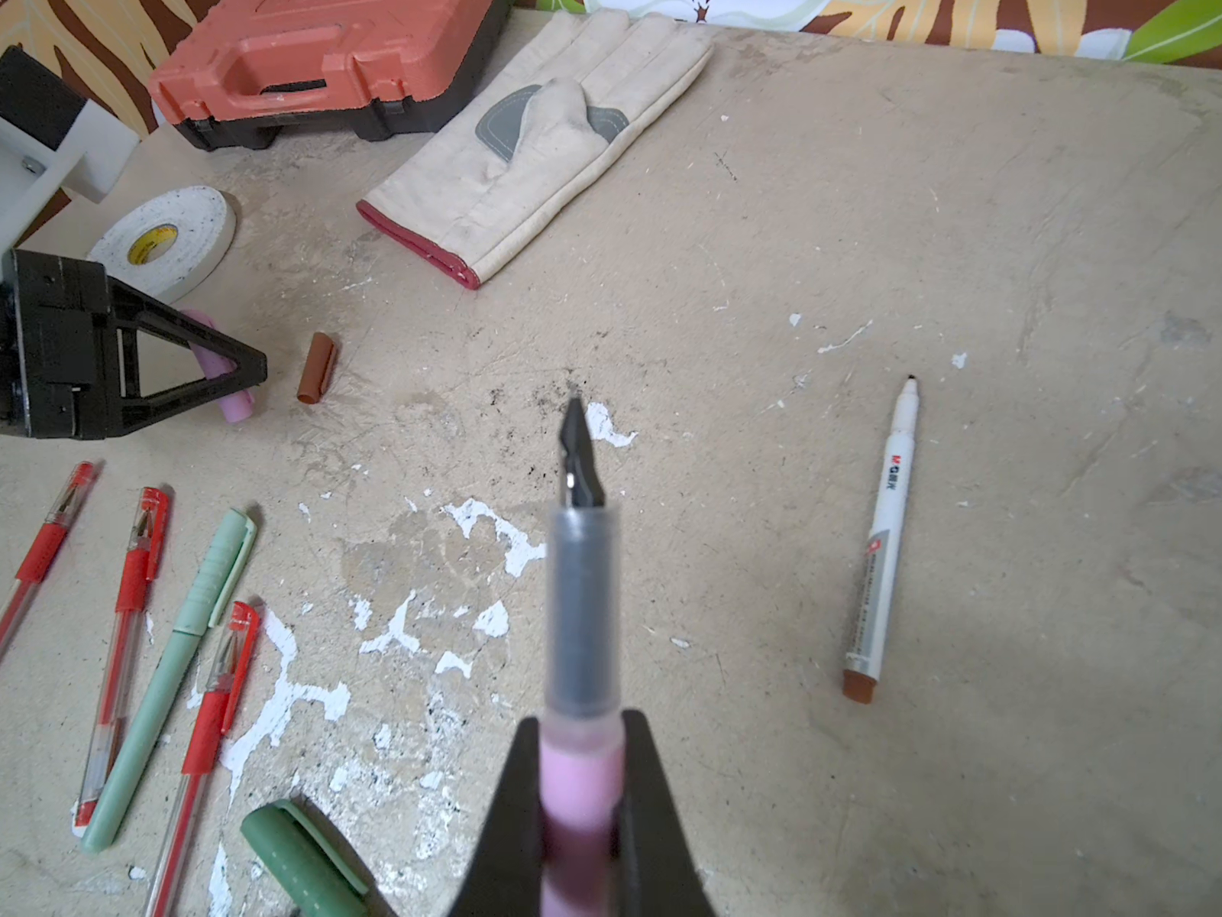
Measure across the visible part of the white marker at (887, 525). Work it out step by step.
Real size: about 12.9 cm
Edge pixels: (856, 701), (914, 377)
Size in pixels = sqrt((914 - 856)^2 + (701 - 377)^2) = 329 px
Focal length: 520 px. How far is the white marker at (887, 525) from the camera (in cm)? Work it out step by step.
Distance from the camera = focal length * real size / size in pixels = 520 * 12.9 / 329 = 20.4 cm
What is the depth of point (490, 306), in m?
0.303
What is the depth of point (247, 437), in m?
0.296
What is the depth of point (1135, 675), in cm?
16.9
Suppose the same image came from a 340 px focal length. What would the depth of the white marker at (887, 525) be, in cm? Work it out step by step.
Distance from the camera = focal length * real size / size in pixels = 340 * 12.9 / 329 = 13.3 cm
